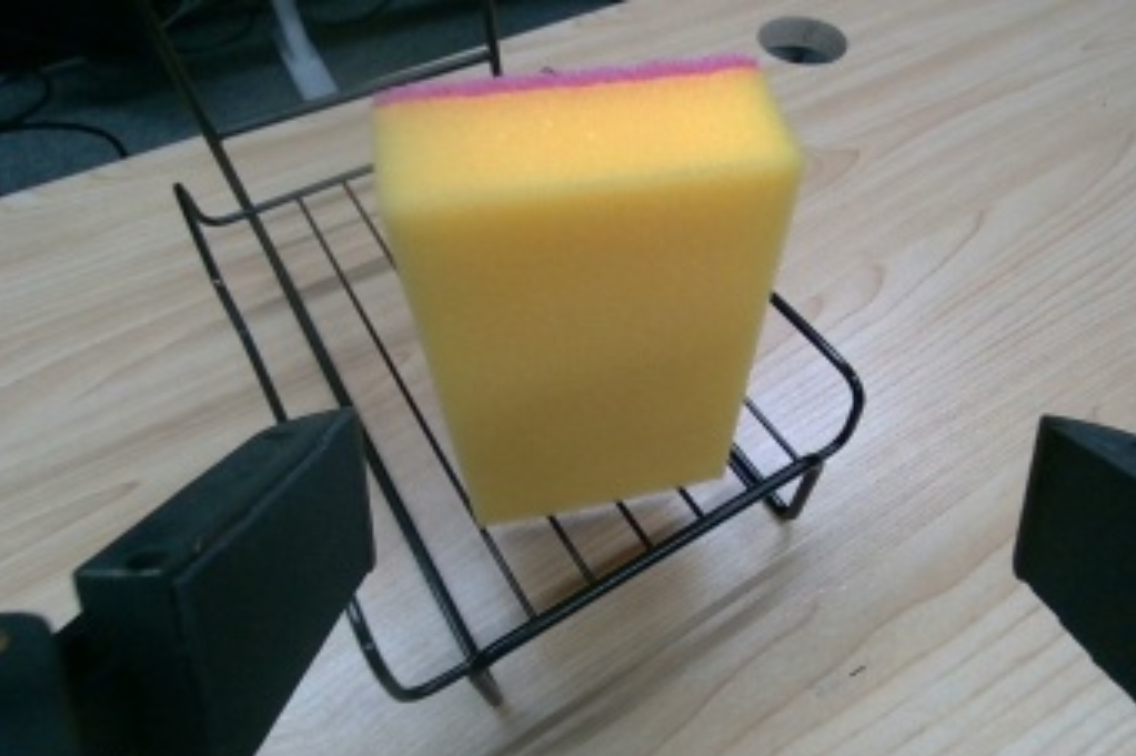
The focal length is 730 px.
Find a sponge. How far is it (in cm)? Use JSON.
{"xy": [587, 191], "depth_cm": 11.6}
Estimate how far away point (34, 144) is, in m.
1.441
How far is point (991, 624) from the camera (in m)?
0.219
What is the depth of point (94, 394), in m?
0.258
